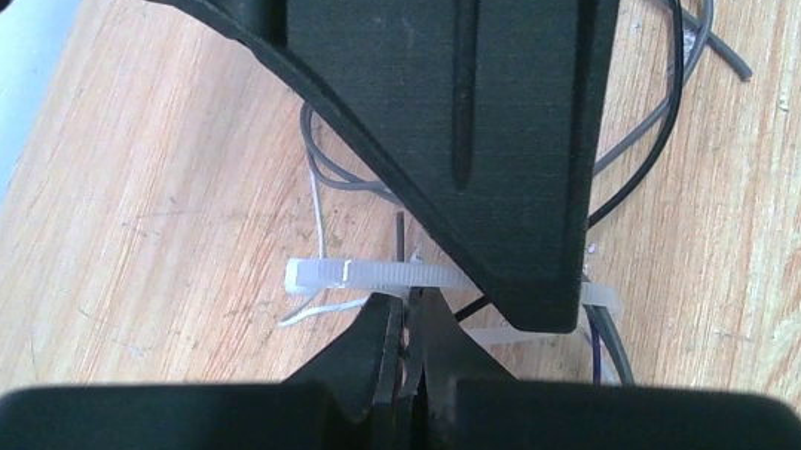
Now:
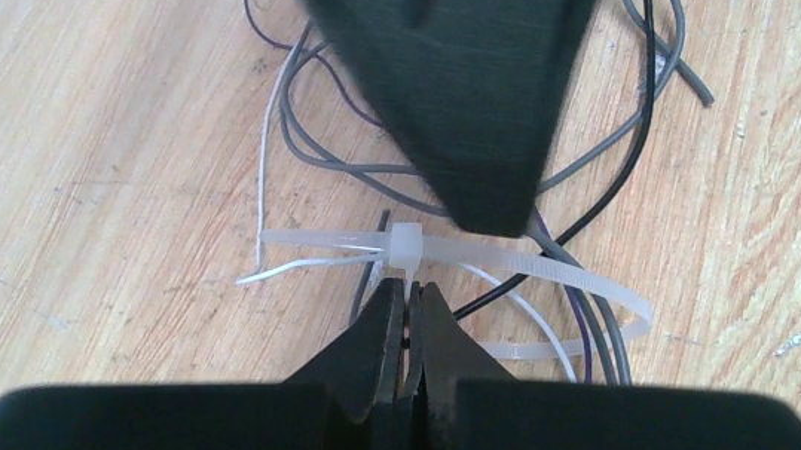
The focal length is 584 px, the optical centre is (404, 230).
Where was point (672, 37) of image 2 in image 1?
[701, 11]
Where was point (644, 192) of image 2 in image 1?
[682, 180]
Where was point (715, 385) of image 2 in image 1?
[773, 384]
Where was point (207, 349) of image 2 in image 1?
[266, 369]
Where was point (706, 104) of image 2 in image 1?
[744, 78]
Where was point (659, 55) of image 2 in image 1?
[688, 31]
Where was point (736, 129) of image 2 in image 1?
[779, 103]
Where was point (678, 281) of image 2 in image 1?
[725, 273]
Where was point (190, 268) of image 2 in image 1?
[246, 291]
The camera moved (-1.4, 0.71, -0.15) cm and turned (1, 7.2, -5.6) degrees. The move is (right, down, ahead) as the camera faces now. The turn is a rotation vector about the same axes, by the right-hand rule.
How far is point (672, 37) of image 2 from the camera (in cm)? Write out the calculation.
In image 1: (701, 11)
Lens distortion: small
With the camera's turn undone = (701, 11) rotated by (-1, -7.2, 5.6) degrees = (630, 59)
Shift in x = 630 - 672 = -42 px
Pixels from centre = 630 - 404 = 226 px
Depth = (focal length * move right - pixels from centre * move ahead) / shift = (584 * (-1.4) - 226 * (-0.15)) / (-42) = (-817.6 - (-33.9)) / (-42) = -783.7 / (-42) = 18.7 cm
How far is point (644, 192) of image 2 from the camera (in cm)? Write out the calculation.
In image 1: (682, 180)
Lens distortion: small
With the camera's turn undone = (682, 180) rotated by (-1, -7.2, 5.6) degrees = (599, 215)
Shift in x = 599 - 644 = -45 px
Pixels from centre = 599 - 404 = 195 px
Depth = (focal length * move right - pixels from centre * move ahead) / shift = (584 * (-1.4) - 195 * (-0.15)) / (-45) = (-817.6 - (-29.25)) / (-45) = -788.35 / (-45) = 17.5 cm
